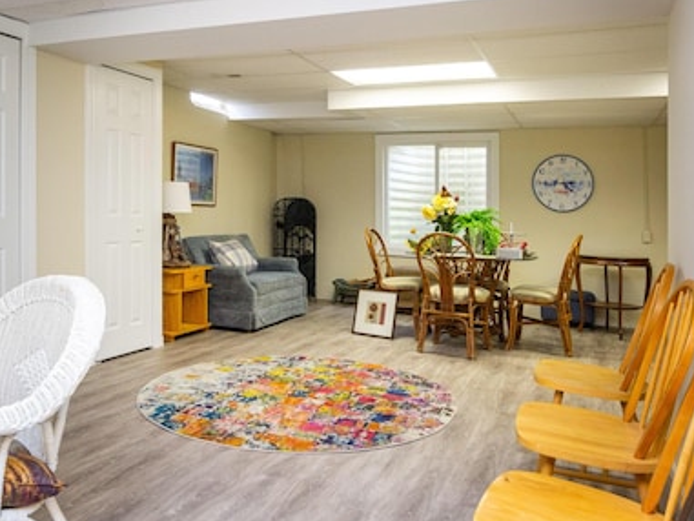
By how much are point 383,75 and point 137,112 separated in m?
2.00

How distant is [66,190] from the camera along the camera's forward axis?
4305 millimetres

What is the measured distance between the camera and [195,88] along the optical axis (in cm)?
618

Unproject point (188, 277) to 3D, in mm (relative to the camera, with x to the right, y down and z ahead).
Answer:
(-1366, 147, 5661)

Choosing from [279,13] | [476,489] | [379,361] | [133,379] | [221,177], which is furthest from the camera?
[221,177]

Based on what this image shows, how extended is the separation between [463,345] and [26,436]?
4.27 m

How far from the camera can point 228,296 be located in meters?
6.04

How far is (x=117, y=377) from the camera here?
13.9ft

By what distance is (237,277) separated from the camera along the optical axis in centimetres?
601

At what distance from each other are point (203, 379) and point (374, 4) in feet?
8.17

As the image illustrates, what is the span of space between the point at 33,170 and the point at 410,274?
4.72 m

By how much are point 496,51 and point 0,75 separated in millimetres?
3210

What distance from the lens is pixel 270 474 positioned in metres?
2.83

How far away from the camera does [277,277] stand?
21.6 ft

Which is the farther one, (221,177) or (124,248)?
(221,177)

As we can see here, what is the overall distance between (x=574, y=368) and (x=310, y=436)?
1272mm

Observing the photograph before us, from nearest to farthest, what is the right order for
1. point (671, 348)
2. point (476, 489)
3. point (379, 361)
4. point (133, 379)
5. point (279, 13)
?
point (671, 348) < point (476, 489) < point (279, 13) < point (133, 379) < point (379, 361)

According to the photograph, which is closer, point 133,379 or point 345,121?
point 133,379

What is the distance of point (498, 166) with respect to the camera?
7710 millimetres

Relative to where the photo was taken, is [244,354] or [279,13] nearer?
[279,13]

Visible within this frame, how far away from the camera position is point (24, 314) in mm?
2040

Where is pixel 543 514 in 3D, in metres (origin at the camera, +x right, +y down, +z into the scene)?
(0.42, 0.54, 1.50)

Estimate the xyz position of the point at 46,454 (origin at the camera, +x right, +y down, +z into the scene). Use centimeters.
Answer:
(-85, 55, 185)
